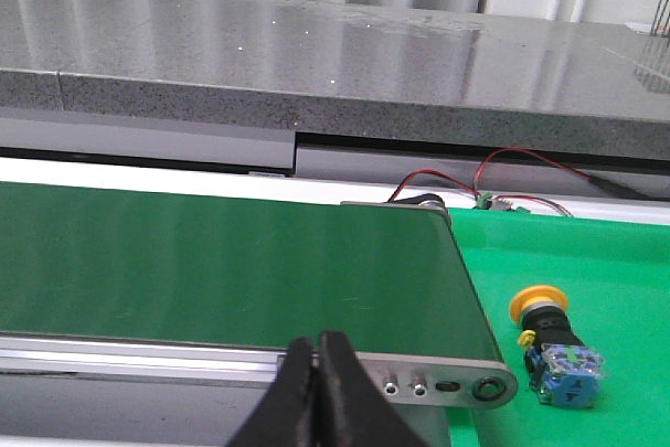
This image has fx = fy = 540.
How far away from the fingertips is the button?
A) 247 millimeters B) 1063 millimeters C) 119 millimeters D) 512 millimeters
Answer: A) 247 millimeters
